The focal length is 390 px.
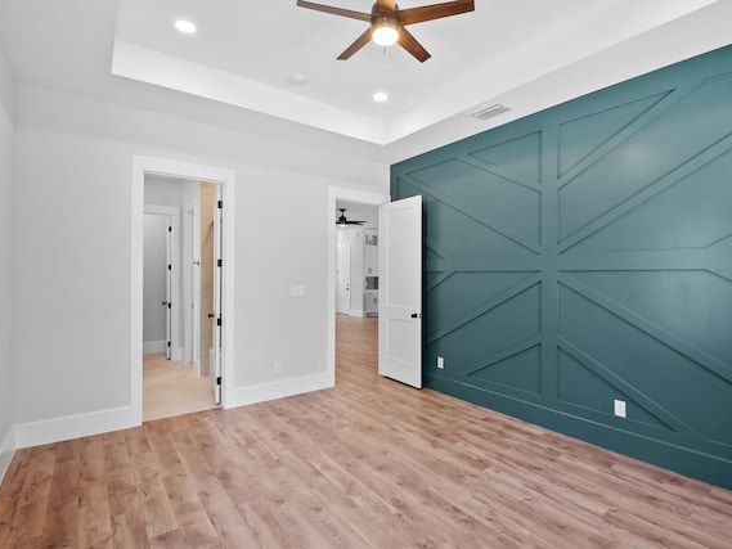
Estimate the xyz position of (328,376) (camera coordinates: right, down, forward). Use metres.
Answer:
(-0.46, 1.28, 4.96)

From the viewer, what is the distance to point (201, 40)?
3225mm

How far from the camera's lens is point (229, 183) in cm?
427

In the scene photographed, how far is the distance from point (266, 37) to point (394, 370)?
3986 millimetres

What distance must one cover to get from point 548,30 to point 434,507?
3510mm

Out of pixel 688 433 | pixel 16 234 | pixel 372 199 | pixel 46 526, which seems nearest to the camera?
pixel 46 526

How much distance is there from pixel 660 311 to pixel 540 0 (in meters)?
2.43

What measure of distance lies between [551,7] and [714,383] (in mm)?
2888

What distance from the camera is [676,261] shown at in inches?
112

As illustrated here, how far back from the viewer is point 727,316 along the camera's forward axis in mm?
2599

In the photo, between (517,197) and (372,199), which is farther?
(372,199)

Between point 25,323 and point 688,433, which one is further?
point 25,323

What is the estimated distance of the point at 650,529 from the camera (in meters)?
2.16

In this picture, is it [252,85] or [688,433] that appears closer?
[688,433]

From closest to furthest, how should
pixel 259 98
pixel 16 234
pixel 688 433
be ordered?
1. pixel 688 433
2. pixel 16 234
3. pixel 259 98

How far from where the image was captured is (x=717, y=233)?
8.68 ft

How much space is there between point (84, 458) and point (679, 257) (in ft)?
15.6

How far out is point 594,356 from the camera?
330 cm

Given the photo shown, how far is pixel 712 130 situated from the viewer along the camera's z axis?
2.68 m

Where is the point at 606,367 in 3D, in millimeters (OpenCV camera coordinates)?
(2017, 776, 3216)

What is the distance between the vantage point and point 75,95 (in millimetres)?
3526

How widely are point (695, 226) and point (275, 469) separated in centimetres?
351

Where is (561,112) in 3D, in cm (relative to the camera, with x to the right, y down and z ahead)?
(181, -149, 356)
